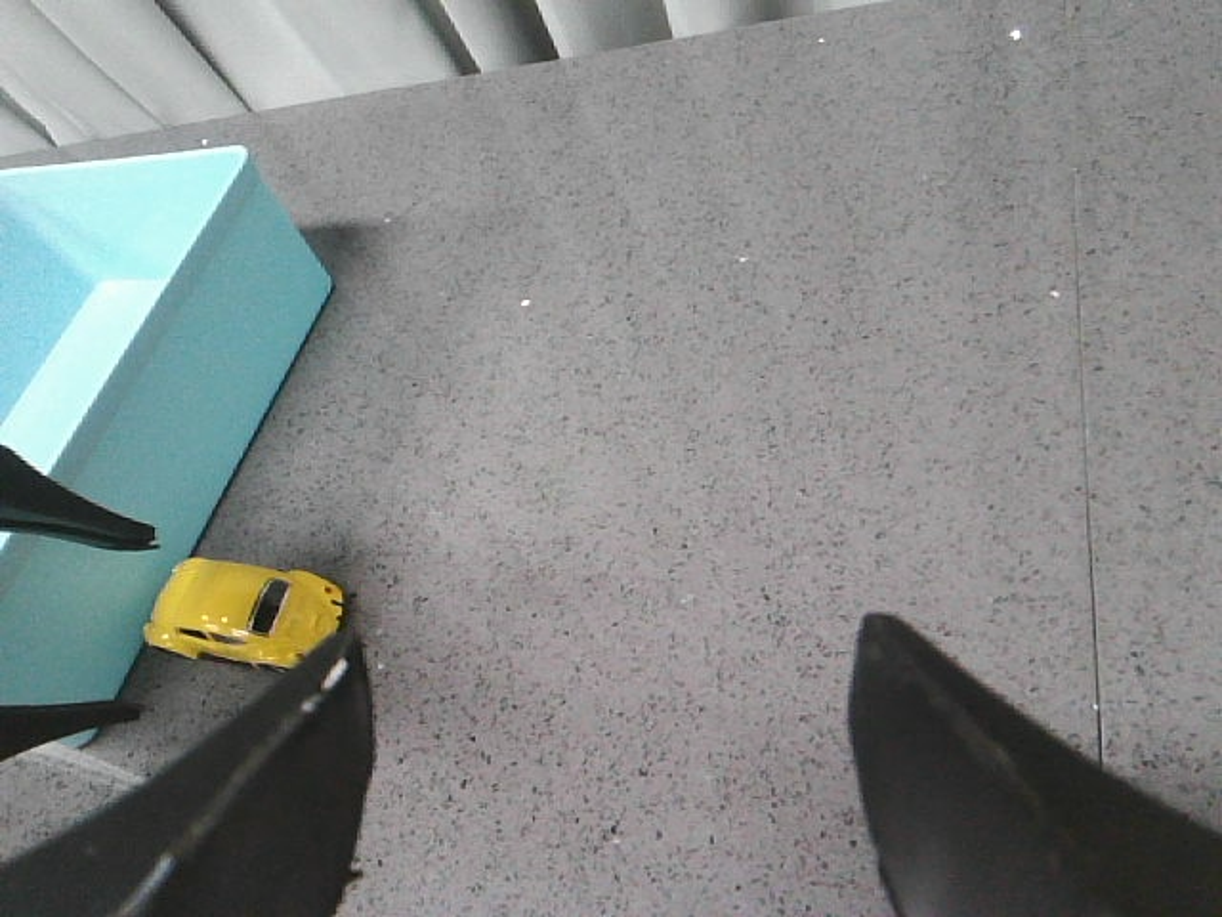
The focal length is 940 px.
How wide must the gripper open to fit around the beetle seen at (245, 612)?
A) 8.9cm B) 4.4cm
B)
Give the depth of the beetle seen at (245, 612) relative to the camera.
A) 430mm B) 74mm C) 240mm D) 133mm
A)
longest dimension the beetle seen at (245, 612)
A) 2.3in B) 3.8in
B)
